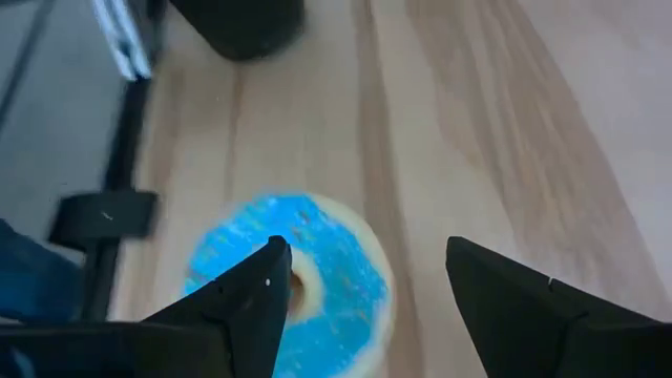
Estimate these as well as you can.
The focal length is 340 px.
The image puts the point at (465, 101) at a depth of 167 millimeters.
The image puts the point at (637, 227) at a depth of 132 millimeters.
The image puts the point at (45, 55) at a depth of 242 millimeters.
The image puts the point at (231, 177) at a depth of 175 millimeters.
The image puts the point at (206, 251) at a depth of 131 millimeters.
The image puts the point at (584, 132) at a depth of 150 millimeters.
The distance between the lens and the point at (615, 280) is 126 millimeters.
